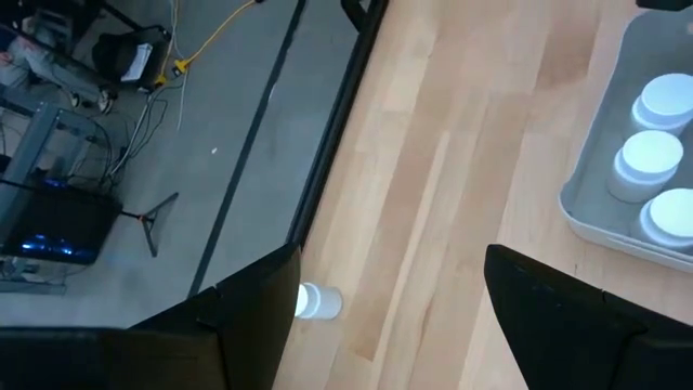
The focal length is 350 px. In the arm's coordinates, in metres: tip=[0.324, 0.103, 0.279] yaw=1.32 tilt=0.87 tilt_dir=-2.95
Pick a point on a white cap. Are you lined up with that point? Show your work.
White cap: pixel (672, 205)
Where the gripper would land if lowered straight down: (494, 322)
Offset right in the image ≈ 0.140 m
Offset up in the image ≈ 0.069 m
Image right, in the arm's axes = (cos(yaw), sin(yaw)) = (cos(1.32), sin(1.32)) = (0.248, 0.969)
Image up, in the arm's axes = (-sin(yaw), cos(yaw)) = (-0.969, 0.248)
Move = offset right * image right + offset up * image up = 0.140 * (0.248, 0.969) + 0.069 * (-0.969, 0.248) = (-0.032, 0.153) m
Goal = tip + move = (0.324, 0.103) + (-0.032, 0.153) = (0.292, 0.256) m
Distance to move = sqrt((-0.032)^2 + 0.153^2) = 0.156 m
Lined up (within 0.02 m)? 0.156 >= 0.02, so no
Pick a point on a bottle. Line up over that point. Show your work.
Bottle: pixel (648, 157)
Where the gripper would land if lowered straight down: (494, 322)
Offset right in the image ≈ 0.137 m
Offset up in the image ≈ 0.108 m
Image right, in the arm's axes = (cos(yaw), sin(yaw)) = (cos(1.32), sin(1.32)) = (0.248, 0.969)
Image up, in the arm's axes = (-sin(yaw), cos(yaw)) = (-0.969, 0.248)
Move = offset right * image right + offset up * image up = 0.137 * (0.248, 0.969) + 0.108 * (-0.969, 0.248) = (-0.071, 0.160) m
Goal = tip + move = (0.324, 0.103) + (-0.071, 0.160) = (0.253, 0.263) m
Distance to move = sqrt((-0.071)^2 + 0.160^2) = 0.175 m
Lined up to begin with (within 0.02 m)? 0.175 >= 0.02, so no
